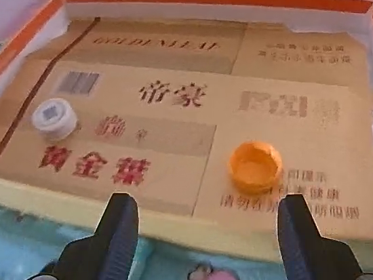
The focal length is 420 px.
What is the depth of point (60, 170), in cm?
25.4
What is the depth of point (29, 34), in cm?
34.7
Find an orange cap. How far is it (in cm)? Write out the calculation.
Location: (254, 163)
Edge pixels: (255, 141), (255, 199)
Size in pixels = 199 - 141 = 58 px
Actual size ~ 3.5 cm
Depth = focal length * actual size / size in pixels = 420 * 3.5 / 58 = 25.3 cm
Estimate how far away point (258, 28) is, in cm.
36.4
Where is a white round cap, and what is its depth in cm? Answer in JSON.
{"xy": [52, 119], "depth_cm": 27.1}
